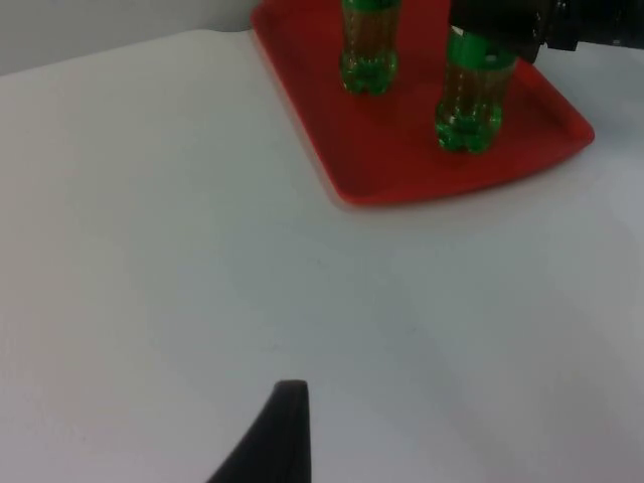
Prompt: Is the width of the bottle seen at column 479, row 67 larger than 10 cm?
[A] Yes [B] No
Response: [B] No

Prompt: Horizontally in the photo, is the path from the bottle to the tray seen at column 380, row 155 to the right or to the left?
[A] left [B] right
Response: [A] left

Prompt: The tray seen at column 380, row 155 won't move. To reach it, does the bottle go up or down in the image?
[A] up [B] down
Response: [B] down

